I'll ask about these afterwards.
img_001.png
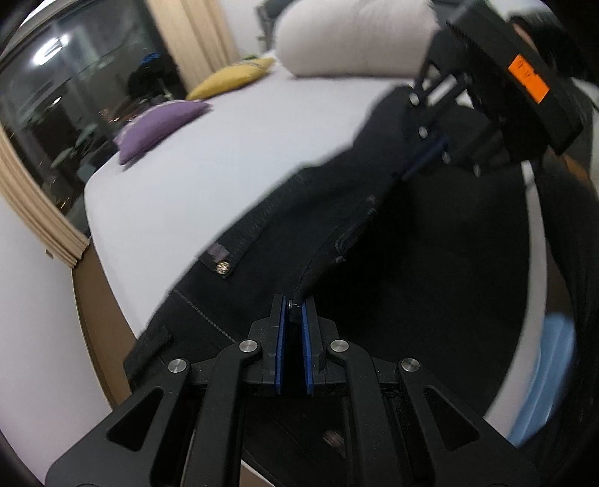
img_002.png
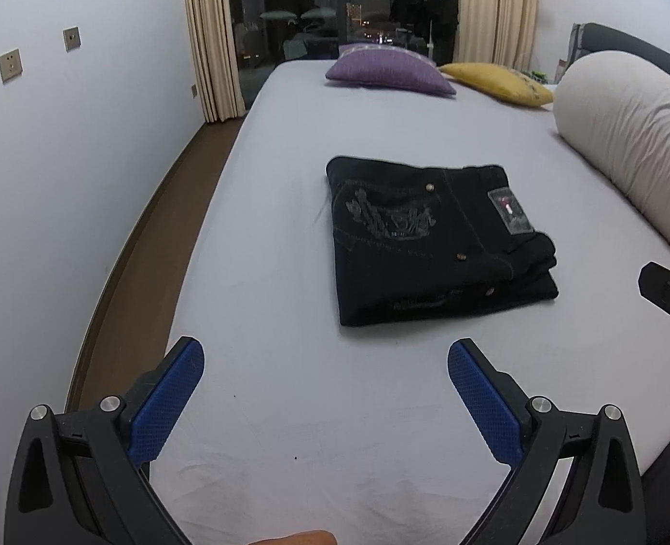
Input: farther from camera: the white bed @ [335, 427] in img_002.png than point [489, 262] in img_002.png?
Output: Nope.
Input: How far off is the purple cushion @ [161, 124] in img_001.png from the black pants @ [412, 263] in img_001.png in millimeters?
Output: 877 millimeters.
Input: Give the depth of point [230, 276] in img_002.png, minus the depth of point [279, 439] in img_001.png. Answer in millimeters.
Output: 187 millimeters.
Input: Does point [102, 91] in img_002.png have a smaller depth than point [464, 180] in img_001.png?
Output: Nope.
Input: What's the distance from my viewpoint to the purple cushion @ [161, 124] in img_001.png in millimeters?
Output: 647 millimeters.
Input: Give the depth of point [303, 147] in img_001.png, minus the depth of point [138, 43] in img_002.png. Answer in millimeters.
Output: -671 millimeters.
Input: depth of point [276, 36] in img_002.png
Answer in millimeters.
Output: 2296 millimeters.
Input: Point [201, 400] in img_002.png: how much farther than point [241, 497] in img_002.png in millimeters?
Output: 52 millimeters.
